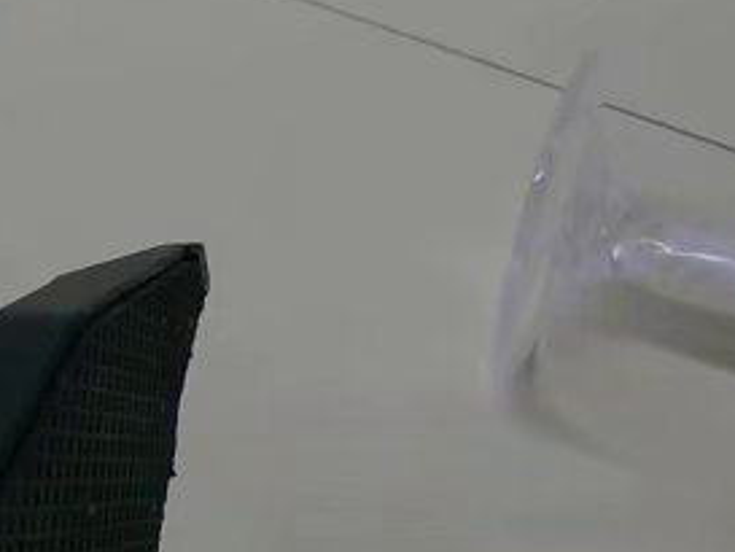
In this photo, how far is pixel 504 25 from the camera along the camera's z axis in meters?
0.29

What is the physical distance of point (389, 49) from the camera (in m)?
0.29

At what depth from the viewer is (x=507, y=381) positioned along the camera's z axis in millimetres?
218

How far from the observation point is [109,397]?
0.08 meters

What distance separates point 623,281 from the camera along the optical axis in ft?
0.76

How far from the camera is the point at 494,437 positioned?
0.21 meters

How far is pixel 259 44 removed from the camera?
28.8 centimetres

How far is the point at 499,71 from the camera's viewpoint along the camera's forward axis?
0.931ft

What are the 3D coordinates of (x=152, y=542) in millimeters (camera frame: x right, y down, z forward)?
(-17, 22, 90)

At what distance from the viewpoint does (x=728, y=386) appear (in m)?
0.21
